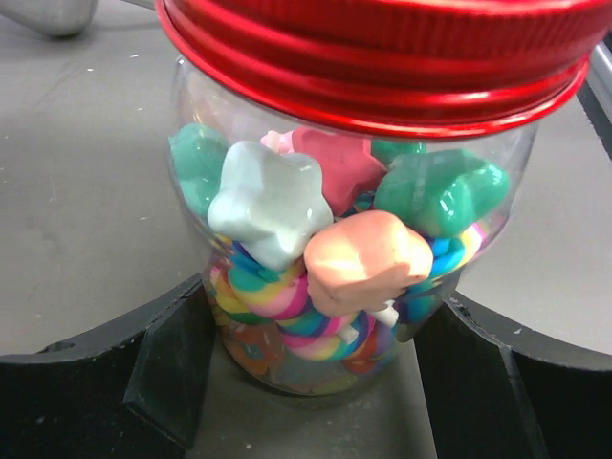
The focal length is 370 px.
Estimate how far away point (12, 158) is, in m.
0.183
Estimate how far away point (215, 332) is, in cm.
13.8
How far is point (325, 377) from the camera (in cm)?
10.9
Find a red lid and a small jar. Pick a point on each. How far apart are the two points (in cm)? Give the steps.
Red lid: pixel (424, 69), depth ≈ 4.7 cm
Small jar: pixel (300, 119), depth ≈ 5.4 cm
Gap across the image ≈ 1.6 cm
Depth gap = 5.4 − 4.7 = 0.7 cm
Total distance = √(gap across the image² + depth gap²) = √(1.6² + 0.7²) = 1.7 cm
